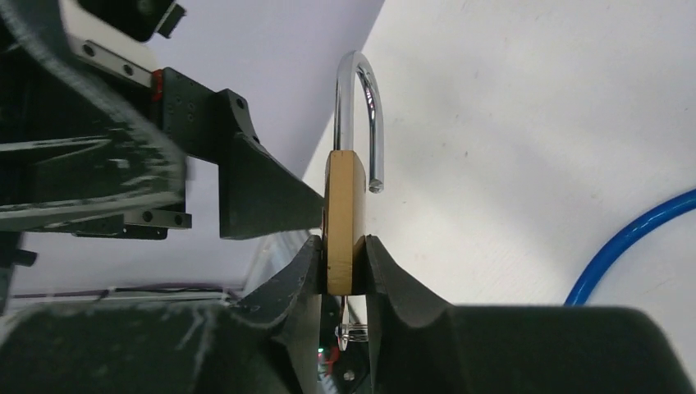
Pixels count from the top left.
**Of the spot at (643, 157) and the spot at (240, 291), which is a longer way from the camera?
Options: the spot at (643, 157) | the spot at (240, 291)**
the spot at (240, 291)

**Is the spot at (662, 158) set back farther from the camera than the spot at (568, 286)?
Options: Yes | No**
No

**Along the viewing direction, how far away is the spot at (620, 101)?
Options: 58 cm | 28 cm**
28 cm

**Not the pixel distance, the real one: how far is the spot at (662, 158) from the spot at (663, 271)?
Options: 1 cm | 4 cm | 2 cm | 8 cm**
8 cm

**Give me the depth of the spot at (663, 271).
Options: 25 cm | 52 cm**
25 cm

